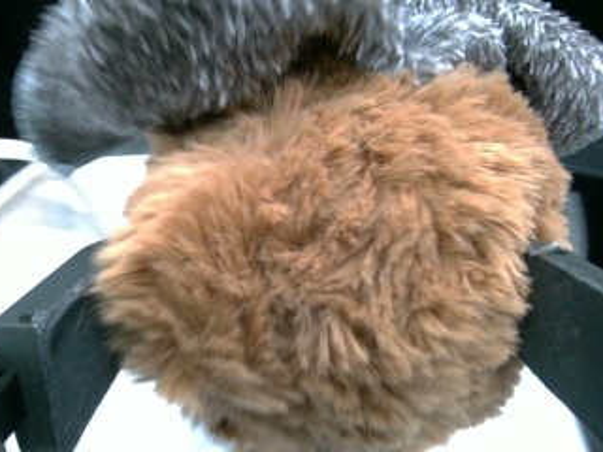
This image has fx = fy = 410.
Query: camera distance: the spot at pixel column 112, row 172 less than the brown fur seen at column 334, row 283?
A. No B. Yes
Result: A. No
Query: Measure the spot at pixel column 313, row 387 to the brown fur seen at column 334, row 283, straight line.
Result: 2.0 centimetres
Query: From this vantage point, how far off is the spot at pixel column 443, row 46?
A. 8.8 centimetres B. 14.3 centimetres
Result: A. 8.8 centimetres
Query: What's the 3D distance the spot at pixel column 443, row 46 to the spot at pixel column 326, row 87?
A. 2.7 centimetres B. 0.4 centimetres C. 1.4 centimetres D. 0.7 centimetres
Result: A. 2.7 centimetres
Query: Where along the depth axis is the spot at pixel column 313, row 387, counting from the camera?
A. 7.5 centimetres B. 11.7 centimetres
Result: A. 7.5 centimetres
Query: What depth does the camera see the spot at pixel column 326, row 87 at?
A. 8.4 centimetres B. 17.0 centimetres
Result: A. 8.4 centimetres
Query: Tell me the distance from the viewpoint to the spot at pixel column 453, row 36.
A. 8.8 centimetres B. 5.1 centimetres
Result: A. 8.8 centimetres
